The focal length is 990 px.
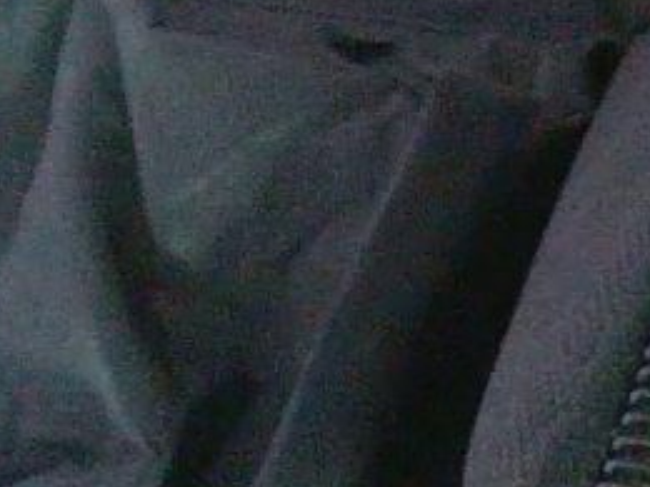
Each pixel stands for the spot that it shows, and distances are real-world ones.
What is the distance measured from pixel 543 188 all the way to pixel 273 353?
9.2 cm

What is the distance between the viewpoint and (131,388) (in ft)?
0.967

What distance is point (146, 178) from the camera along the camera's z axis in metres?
0.325

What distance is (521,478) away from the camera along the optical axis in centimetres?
7.2

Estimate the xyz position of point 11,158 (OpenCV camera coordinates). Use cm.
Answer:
(-10.2, -2.8, 34.5)

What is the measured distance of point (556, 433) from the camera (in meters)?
0.069

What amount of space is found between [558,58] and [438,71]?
3.7 cm

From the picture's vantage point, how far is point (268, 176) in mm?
312

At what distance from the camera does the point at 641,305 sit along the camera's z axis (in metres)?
0.068

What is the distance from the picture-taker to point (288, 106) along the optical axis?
31.6 cm

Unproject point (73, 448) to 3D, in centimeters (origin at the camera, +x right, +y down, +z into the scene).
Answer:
(-7.0, 5.9, 29.5)

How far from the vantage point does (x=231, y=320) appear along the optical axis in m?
0.302

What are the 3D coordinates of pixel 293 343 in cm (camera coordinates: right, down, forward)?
(-0.8, 2.9, 29.1)

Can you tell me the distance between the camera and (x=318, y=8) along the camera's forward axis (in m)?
0.328
